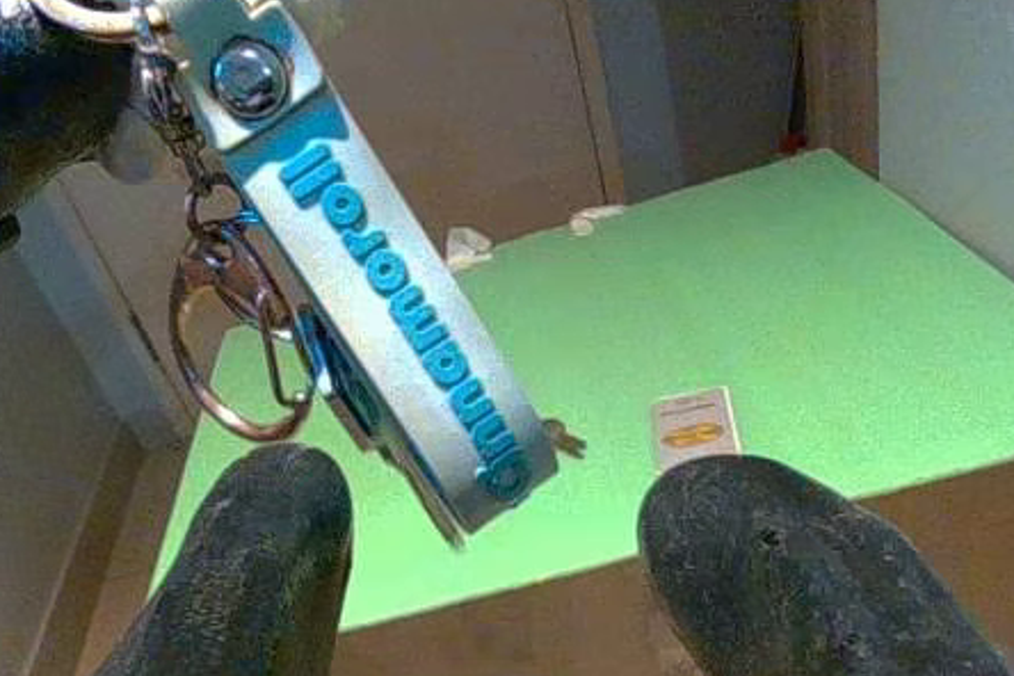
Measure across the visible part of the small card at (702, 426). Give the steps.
Actual size ≈ 5.0 cm
Opposite edges: (654, 437), (735, 419)
Size in the image = √((735 − 654)² + (437 − 419)²) = 83 px
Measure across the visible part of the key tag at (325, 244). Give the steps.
Actual size ≈ 1.8 cm
Opposite edges: (281, 272), (400, 199)
Size in the image = √((400 − 281)² + (272 − 199)²) = 140 px
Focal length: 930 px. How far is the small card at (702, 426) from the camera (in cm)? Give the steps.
Distance from the camera = focal length × actual size / size in the image = 930 × 5.0 / 83 = 56.0 cm
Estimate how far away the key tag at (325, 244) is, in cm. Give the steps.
Distance from the camera = focal length × actual size / size in the image = 930 × 1.8 / 140 = 12.0 cm
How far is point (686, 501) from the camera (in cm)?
9.5
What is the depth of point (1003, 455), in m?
0.494
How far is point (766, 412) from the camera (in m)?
0.574
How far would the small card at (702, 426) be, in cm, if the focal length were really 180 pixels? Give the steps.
Distance from the camera = focal length × actual size / size in the image = 180 × 5.0 / 83 = 10.8 cm
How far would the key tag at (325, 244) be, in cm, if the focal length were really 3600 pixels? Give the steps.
Distance from the camera = focal length × actual size / size in the image = 3600 × 1.8 / 140 = 46.3 cm
